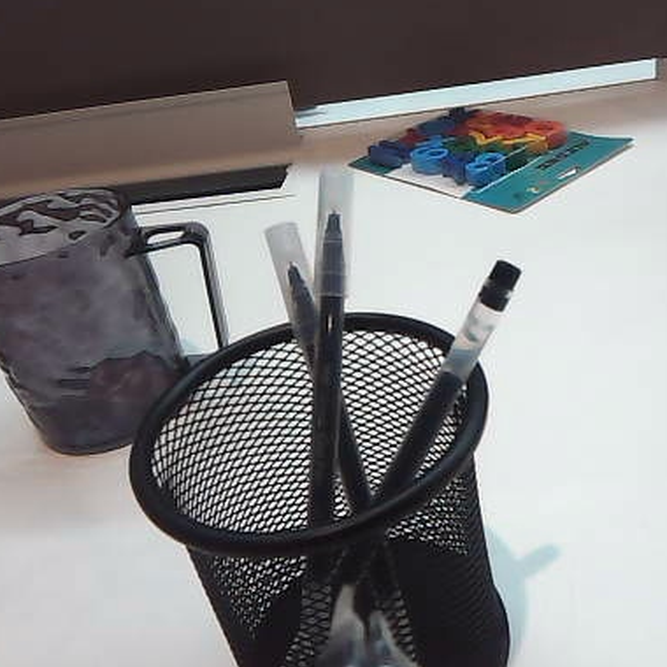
Operator: how much left or right till im lined up with the container seen at (223, 464)
Use centimeters. Just the number. Use signs: + is right.
Robot: -5.6
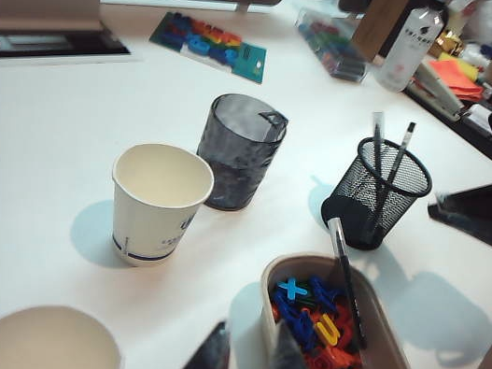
Operator: how much left or right till im lined up with the pen container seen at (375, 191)
Use centimeters. Just the number. Positive means right.
Robot: +9.3
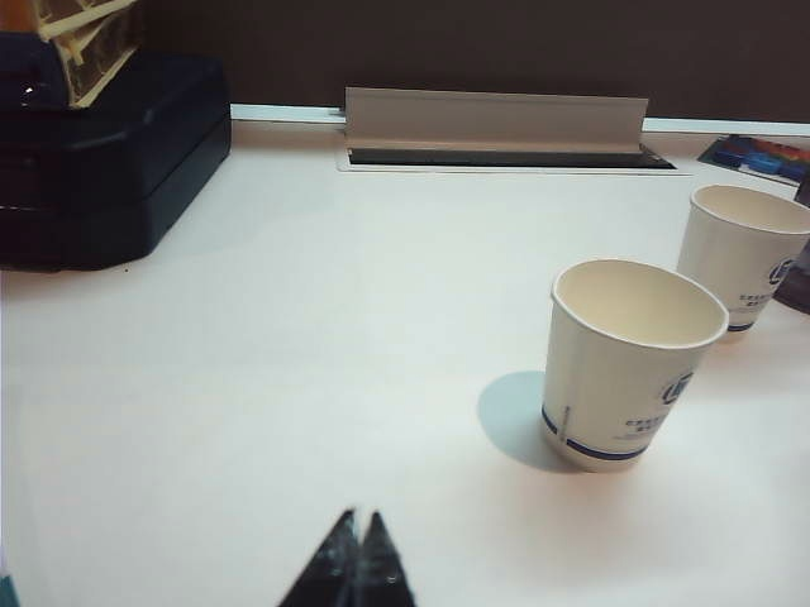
Operator: how much left or right till im lined up with the paper cup
Use centimeters. Just the number. Count right as positive.
Robot: +9.3
